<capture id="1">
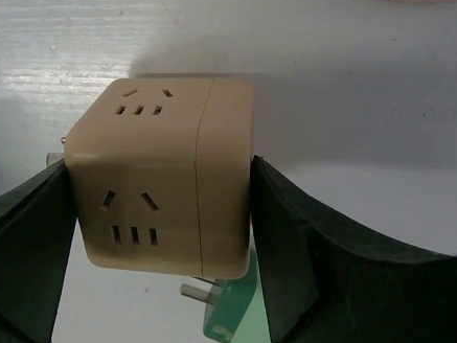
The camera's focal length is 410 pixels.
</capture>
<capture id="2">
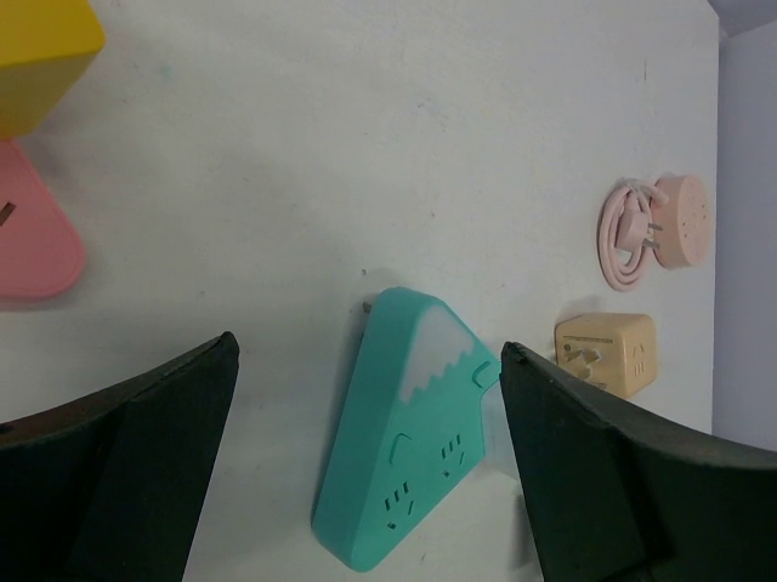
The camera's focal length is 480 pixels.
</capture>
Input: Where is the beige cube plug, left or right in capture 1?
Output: left
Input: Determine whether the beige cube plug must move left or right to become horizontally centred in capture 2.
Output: left
